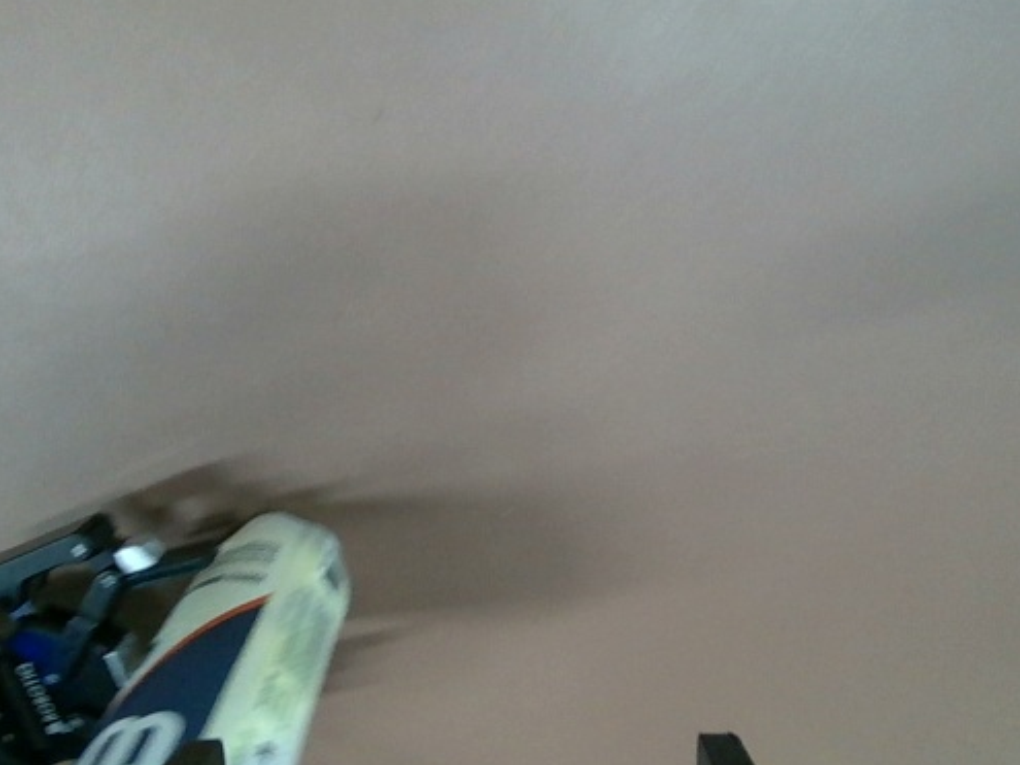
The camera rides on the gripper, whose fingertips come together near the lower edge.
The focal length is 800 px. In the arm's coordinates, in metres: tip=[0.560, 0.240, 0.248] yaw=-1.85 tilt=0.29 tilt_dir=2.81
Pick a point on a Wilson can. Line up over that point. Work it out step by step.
Wilson can: at (233, 671)
Where the gripper would land: (495, 382)
Gap right in the image ≈ -0.097 m
Gap up in the image ≈ -0.074 m
Image right, in the arm's axes = (cos(yaw), sin(yaw)) = (cos(-1.85), sin(-1.85)) = (-0.276, -0.961)
Image up, in the arm's axes = (-sin(yaw), cos(yaw)) = (0.961, -0.276)
Move = gap right * image right + gap up * image up = -0.097 * (-0.276, -0.961) + (-0.074) * (0.961, -0.276) = (-0.044, 0.114) m
Target = tip + move = (0.560, 0.240) + (-0.044, 0.114) = (0.516, 0.354) m
Distance to move = sqrt((-0.044)^2 + 0.114^2) = 0.122 m
Lined up to begin with (within 0.02 m)? 0.122 >= 0.02, so no
